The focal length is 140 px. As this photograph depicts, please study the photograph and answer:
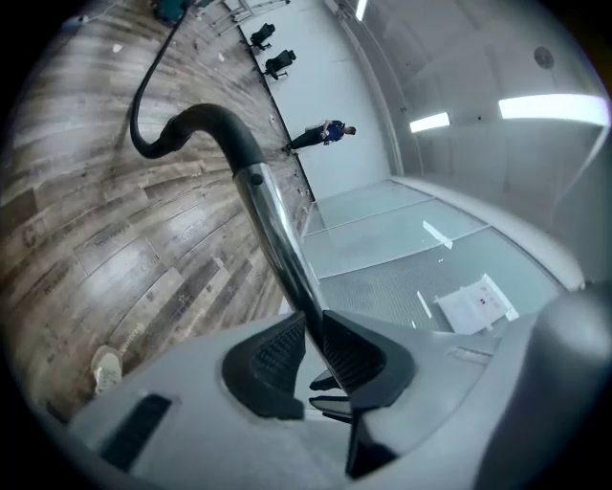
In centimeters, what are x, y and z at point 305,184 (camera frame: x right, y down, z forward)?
(-17.6, -179.0, 412.0)

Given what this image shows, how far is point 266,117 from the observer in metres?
2.310

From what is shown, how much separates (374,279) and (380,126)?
4.393 m

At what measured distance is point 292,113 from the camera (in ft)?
10.470

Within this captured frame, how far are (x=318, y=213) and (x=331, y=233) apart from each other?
47.74 inches

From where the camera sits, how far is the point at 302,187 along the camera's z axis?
3.694 meters

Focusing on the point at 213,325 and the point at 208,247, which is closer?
the point at 213,325

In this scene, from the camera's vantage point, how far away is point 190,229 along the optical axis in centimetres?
66.3

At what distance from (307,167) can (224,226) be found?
3784mm

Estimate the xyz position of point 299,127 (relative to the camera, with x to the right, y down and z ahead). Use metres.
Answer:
(-0.326, -3.252, 3.402)

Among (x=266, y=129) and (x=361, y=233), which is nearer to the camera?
(x=361, y=233)

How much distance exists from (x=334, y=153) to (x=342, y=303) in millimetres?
4048

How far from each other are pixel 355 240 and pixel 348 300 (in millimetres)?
874

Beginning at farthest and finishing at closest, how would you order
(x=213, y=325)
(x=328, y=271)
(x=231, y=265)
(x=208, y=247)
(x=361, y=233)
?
(x=361, y=233), (x=328, y=271), (x=231, y=265), (x=208, y=247), (x=213, y=325)

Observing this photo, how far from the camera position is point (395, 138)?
9.806 ft

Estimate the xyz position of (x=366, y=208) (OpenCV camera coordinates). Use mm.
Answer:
(1003, -661, 2506)

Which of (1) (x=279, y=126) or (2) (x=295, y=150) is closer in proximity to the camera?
(1) (x=279, y=126)

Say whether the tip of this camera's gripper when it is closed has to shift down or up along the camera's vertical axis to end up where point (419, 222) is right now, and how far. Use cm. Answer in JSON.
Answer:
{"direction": "up", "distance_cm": 32.7}

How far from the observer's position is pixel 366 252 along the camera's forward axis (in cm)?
151.7

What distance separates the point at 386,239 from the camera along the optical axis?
154.8 cm

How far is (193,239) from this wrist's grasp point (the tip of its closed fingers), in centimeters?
86.2

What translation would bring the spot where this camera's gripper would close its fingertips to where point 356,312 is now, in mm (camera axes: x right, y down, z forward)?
(321, 448, 880)

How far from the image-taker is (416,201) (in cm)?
202.0

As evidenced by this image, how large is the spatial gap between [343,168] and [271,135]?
2332mm

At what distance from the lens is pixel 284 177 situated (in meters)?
2.490

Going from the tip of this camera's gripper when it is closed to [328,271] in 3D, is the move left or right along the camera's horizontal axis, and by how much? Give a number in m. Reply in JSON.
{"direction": "right", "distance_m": 0.170}

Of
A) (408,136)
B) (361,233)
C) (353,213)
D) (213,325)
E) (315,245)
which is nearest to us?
(213,325)
